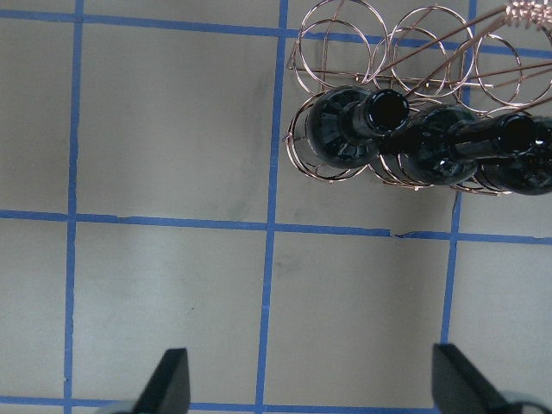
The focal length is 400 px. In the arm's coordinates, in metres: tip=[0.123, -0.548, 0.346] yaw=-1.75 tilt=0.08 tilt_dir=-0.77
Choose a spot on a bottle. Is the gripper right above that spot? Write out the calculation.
Bottle: pixel (349, 118)
Spot straight below the gripper: (276, 246)
Error right in the image ≈ 0.054 m
Error up in the image ≈ 0.125 m
Image right, in the arm's axes = (cos(yaw), sin(yaw)) = (cos(-1.75), sin(-1.75)) = (-0.178, -0.984)
Image up, in the arm's axes = (-sin(yaw), cos(yaw)) = (0.984, -0.178)
Move = error right · image right + error up · image up = 0.054 · (-0.178, -0.984) + 0.125 · (0.984, -0.178) = (0.113, -0.075) m
Goal = tip + move = (0.123, -0.548) + (0.113, -0.075) = (0.236, -0.623) m
Distance to move = √(0.113² + (-0.075)²) = 0.136 m
Lined up (within 0.02 m)? 0.136 ≥ 0.02, so no
